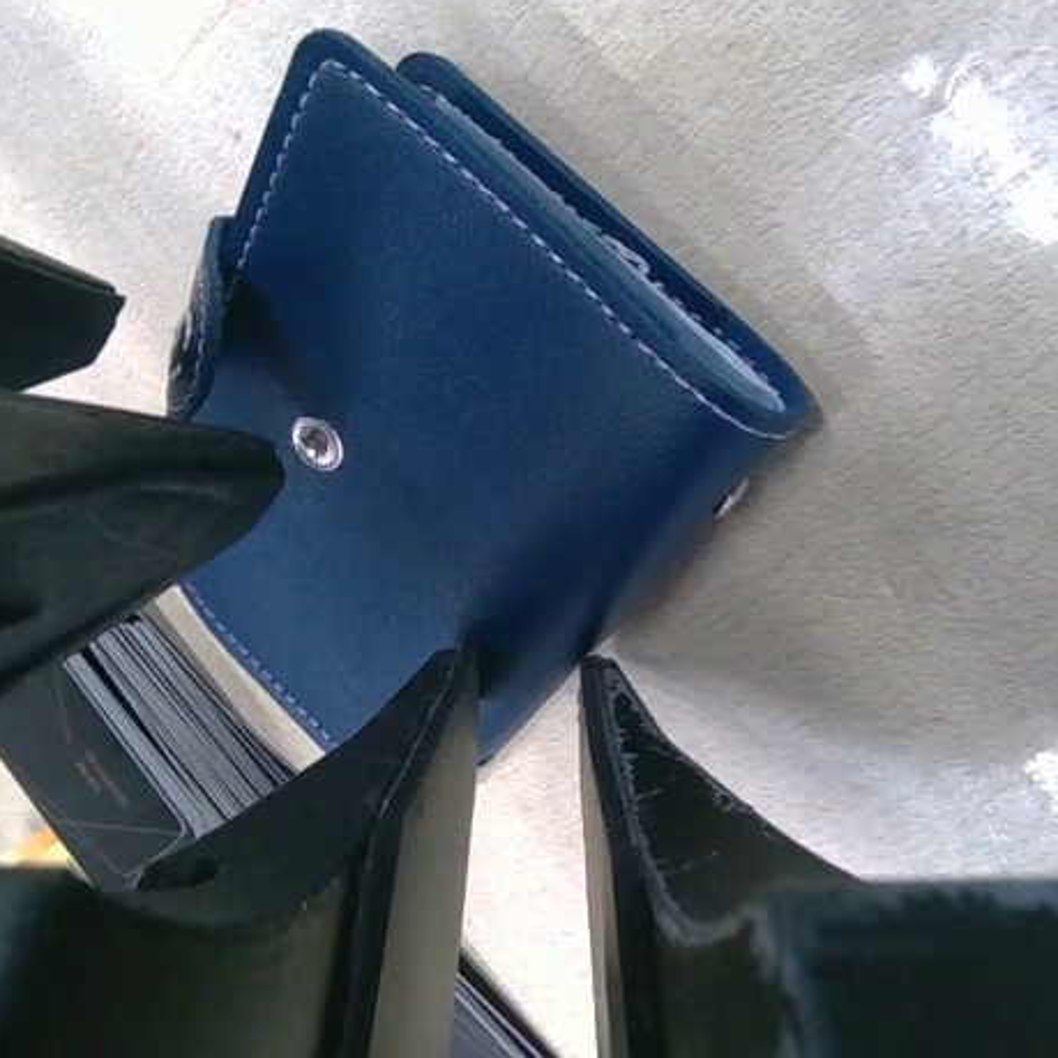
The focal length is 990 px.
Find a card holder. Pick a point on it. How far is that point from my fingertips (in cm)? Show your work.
Where the fingertips would meet: at (526, 676), depth ≈ 14.8 cm
Card holder: at (519, 402), depth ≈ 12.7 cm
Ahead = object depth − fingertip depth = 12.7 − 14.8 = -2.1 cm
Right of the fingertips ≈ 0.0 cm
Down from the fingertips ≈ -3.8 cm
Straight-line distance = √(ahead² + right² + down²) = √((-2.1)² + 0.0² + (-3.8)²) = 4.3 cm
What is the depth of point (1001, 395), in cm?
11.5
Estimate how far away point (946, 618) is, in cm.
12.8
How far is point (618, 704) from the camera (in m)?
0.117
